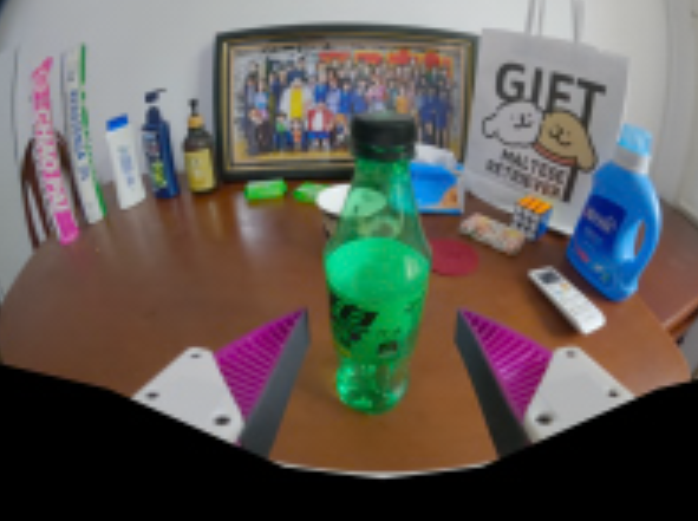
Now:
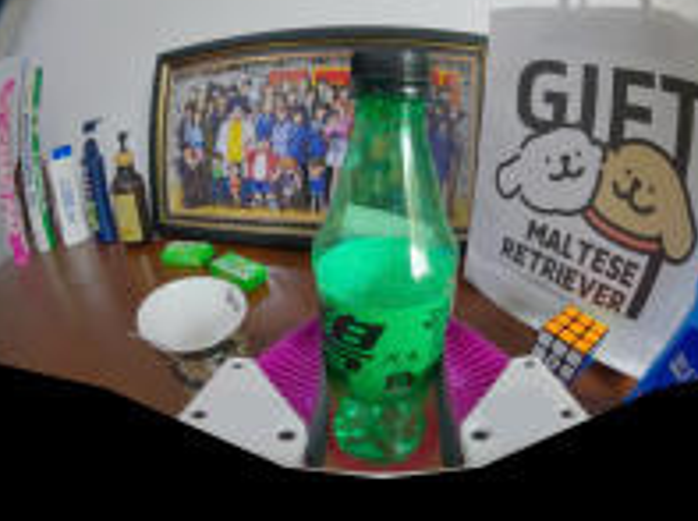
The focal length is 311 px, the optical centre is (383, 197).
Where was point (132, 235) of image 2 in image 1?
[206, 184]
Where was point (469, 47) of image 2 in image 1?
[460, 42]
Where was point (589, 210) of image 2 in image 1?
[536, 144]
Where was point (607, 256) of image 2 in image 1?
[547, 168]
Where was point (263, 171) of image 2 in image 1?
[321, 124]
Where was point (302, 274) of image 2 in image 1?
hidden
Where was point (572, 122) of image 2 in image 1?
[526, 98]
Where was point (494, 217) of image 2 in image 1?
[481, 149]
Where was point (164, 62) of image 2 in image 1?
[224, 40]
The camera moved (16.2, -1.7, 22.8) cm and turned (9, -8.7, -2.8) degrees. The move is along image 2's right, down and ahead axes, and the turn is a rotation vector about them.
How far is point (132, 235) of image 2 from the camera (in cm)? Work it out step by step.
Same point in image 1: (206, 184)
Lens distortion: too large to triangulate
Estimated depth ≈ 41.6 cm
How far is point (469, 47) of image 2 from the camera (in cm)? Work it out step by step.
Same point in image 1: (460, 42)
Lens distortion: too large to triangulate
Estimated depth ≈ 42.8 cm
